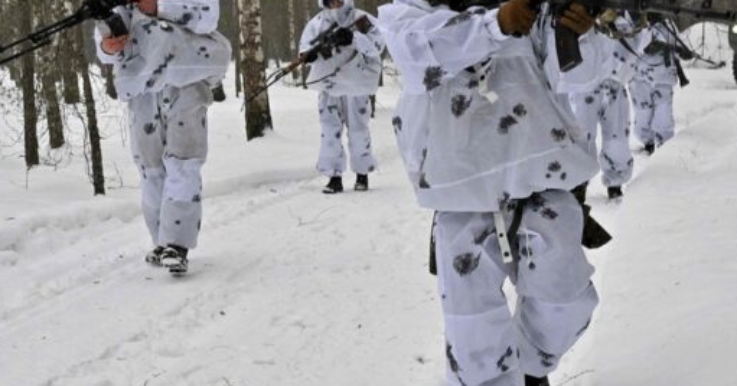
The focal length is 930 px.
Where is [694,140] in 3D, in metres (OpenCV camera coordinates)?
(4.04, -0.65, 11.28)

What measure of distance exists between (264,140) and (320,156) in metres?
3.59

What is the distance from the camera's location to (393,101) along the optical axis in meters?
21.5

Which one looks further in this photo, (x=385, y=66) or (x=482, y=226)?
(x=385, y=66)

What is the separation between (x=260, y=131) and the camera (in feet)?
44.6

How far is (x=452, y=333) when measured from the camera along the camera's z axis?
322cm

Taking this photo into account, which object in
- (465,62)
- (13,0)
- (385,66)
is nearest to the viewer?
(465,62)

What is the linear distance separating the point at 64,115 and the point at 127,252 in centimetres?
751

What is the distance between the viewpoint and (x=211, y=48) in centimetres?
633

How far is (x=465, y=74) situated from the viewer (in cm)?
315

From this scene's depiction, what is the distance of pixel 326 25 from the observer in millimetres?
9812

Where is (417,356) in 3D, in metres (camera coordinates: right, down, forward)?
(0.24, 0.78, 4.44)

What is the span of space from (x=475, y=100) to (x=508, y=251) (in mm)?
531

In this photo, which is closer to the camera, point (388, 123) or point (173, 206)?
point (173, 206)

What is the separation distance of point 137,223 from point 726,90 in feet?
45.8

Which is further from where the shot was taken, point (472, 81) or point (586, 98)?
point (586, 98)

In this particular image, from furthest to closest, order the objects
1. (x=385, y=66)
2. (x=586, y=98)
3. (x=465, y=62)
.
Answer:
(x=385, y=66)
(x=586, y=98)
(x=465, y=62)

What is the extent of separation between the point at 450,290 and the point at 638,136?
8887 mm

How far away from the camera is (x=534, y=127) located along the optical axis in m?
3.15

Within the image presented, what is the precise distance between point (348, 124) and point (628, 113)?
114 inches

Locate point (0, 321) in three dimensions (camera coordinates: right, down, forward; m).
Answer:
(-2.01, 0.71, 5.22)

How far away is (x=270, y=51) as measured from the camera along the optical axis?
1634 inches

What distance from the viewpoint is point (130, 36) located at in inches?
247
